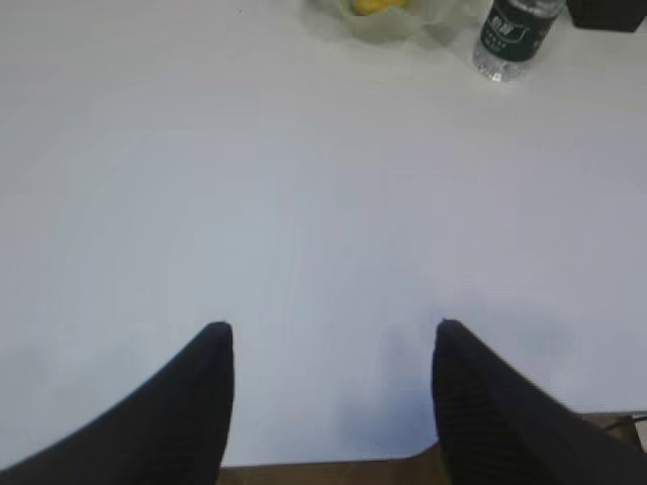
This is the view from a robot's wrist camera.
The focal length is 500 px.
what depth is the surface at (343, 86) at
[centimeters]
around 48.6 centimeters
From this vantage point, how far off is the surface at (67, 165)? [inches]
around 16.5 inches
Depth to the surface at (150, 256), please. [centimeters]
around 38.6 centimeters
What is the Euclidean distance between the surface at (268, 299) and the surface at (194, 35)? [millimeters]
around 291 millimeters
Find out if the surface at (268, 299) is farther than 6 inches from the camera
yes
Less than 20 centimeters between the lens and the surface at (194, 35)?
no
